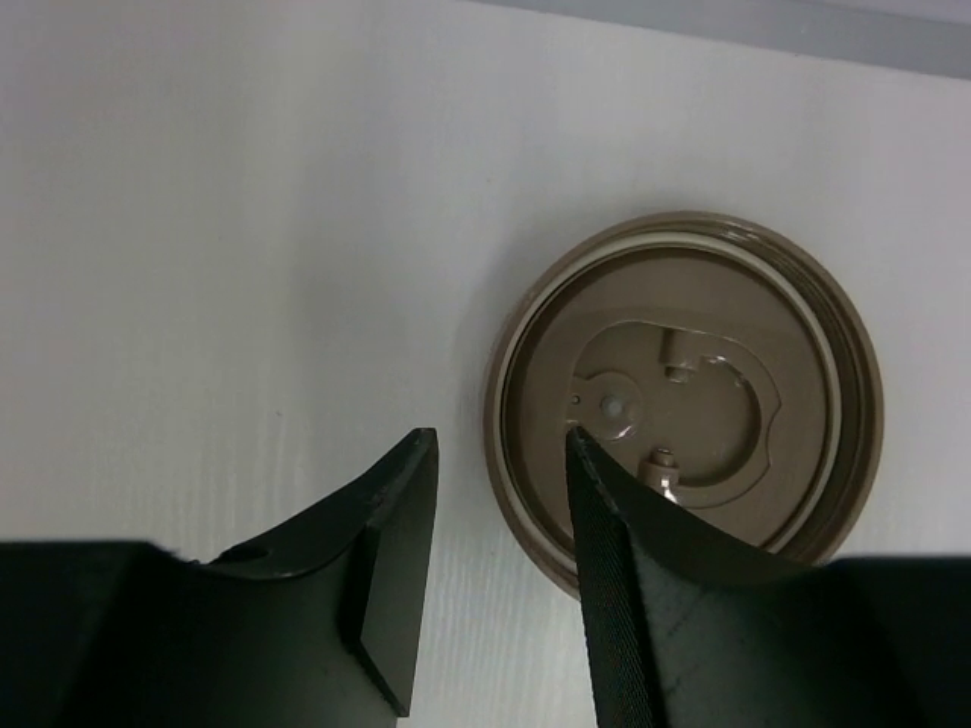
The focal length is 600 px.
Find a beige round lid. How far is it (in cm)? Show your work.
Pixel: (689, 337)
Edges: (486, 419), (877, 370)
Size in pixels = sqrt((877 - 486)**2 + (419 - 370)**2) = 394 px
True size ~ 11.6 cm
Depth = focal length * true size / size in pixels = 600 * 11.6 / 394 = 17.7 cm
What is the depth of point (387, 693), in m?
0.087
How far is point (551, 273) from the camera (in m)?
0.165
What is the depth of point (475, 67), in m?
0.167
